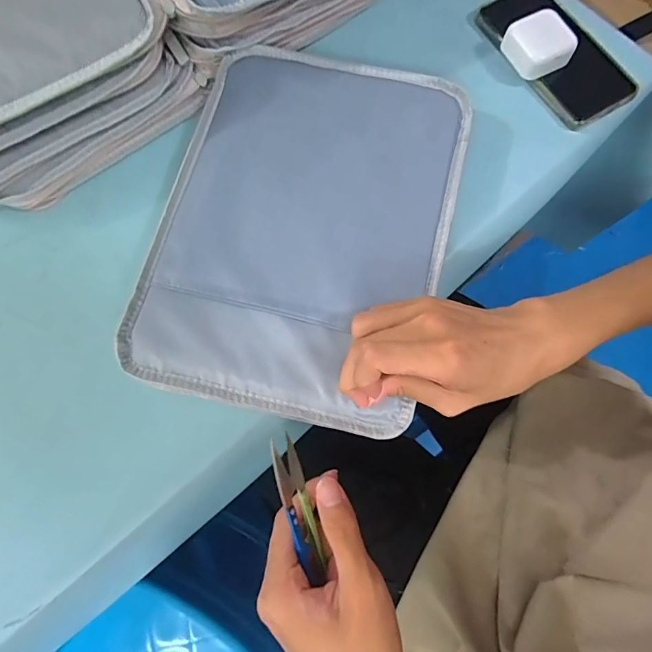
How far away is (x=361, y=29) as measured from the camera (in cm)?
45.6

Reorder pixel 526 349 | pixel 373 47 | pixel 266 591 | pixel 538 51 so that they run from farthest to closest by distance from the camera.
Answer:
1. pixel 373 47
2. pixel 538 51
3. pixel 526 349
4. pixel 266 591

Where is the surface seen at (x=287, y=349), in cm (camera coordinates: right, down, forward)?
(-3.0, 1.8, 33.9)

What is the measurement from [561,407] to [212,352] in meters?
0.381

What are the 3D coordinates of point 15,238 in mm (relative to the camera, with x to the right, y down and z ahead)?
(-272, -76, 390)

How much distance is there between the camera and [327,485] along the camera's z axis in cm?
27.9

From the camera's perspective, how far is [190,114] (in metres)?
0.416

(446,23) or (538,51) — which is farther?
(446,23)

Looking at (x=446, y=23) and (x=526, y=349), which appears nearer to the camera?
(x=526, y=349)

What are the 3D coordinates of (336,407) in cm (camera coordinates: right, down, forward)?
(0.8, 6.1, 33.3)

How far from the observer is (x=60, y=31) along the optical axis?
1.094 ft

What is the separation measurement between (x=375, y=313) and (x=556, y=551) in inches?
11.98

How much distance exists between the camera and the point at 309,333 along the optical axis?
0.341 m

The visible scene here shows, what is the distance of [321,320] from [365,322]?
0.047 meters

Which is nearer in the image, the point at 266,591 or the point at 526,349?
the point at 266,591

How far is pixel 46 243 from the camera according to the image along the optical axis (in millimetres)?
391

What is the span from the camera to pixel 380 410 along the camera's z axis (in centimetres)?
33.6

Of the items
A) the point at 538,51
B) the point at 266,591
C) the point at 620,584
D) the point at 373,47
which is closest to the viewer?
the point at 266,591

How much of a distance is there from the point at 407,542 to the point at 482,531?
0.076m

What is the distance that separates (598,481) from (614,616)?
138 mm

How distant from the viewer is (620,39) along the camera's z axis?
1.480 feet

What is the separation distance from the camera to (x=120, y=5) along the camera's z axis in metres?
0.333

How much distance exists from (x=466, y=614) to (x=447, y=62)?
1.782 ft
